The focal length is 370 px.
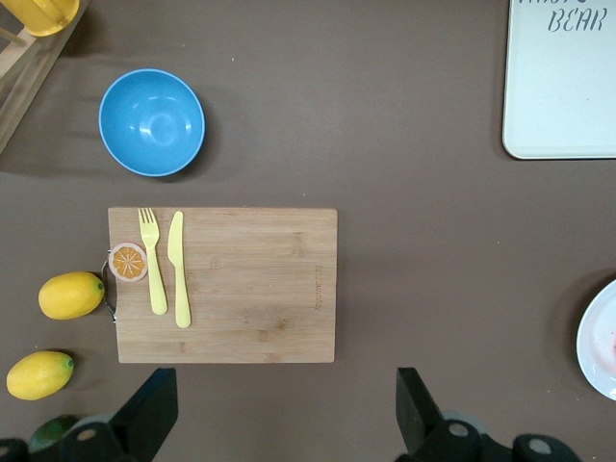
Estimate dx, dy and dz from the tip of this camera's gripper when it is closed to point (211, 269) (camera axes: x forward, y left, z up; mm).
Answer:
(386, 137, 11)

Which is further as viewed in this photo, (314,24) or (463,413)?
(463,413)

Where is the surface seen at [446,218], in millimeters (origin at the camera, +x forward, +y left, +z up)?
(566, -205, 25)

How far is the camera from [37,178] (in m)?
0.535

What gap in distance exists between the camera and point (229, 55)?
52.1cm

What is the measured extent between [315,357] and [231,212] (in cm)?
25.6

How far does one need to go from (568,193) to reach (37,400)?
88.8 cm

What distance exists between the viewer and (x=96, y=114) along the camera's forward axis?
0.526 metres

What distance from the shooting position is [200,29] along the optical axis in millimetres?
515

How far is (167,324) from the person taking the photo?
1.839 ft

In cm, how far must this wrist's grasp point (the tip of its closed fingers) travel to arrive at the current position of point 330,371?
45.8

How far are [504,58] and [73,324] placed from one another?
0.757 meters

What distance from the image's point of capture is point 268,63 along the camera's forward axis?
0.525 metres

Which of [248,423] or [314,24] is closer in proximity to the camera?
[314,24]

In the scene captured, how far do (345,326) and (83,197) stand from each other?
43.6cm

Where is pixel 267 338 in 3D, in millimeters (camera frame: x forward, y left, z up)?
(570, 67, -158)

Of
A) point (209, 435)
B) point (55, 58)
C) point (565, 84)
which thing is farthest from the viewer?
point (209, 435)

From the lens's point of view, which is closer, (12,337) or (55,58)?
(55,58)

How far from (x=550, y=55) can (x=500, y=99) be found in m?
0.092

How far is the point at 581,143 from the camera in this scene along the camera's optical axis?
21.85 inches

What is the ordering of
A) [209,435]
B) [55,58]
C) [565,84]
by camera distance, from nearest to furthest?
[55,58], [565,84], [209,435]

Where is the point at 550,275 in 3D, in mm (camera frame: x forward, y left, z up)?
(586, -378, -64)

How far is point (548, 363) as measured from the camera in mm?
607

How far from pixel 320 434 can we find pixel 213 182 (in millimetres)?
440

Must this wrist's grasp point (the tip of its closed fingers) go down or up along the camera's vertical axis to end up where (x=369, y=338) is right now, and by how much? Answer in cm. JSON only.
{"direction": "down", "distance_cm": 10.1}

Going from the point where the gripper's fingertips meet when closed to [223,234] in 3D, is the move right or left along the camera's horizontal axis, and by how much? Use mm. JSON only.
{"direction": "left", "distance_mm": 117}

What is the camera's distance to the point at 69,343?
1.875 ft
